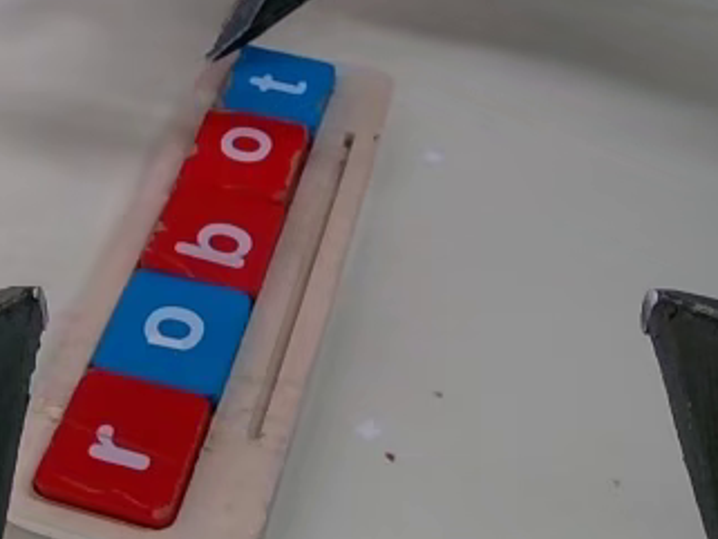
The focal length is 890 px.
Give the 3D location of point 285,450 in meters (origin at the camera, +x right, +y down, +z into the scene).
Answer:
(-0.016, 0.040, 0.193)

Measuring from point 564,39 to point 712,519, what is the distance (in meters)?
0.231

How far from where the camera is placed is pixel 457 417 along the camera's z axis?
206mm

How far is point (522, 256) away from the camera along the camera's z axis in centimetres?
23.9

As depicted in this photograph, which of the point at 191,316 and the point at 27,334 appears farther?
the point at 191,316

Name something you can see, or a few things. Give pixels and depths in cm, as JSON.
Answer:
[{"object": "wooden tray", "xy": [307, 316], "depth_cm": 21.4}]

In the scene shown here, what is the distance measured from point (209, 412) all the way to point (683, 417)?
116mm

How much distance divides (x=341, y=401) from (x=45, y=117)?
12.0cm

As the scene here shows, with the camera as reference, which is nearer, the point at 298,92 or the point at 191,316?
the point at 191,316

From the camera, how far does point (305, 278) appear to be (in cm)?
22.1

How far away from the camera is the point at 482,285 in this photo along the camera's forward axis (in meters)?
0.231

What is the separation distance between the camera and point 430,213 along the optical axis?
24.4 centimetres

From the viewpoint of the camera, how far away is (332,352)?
21.3 centimetres

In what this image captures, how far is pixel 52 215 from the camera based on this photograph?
0.222m

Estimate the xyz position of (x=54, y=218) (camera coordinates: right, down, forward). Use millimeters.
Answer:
(-79, -13, 223)

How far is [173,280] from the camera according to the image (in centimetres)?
21.1

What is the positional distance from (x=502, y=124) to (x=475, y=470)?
0.114 metres

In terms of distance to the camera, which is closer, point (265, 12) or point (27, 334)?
point (27, 334)
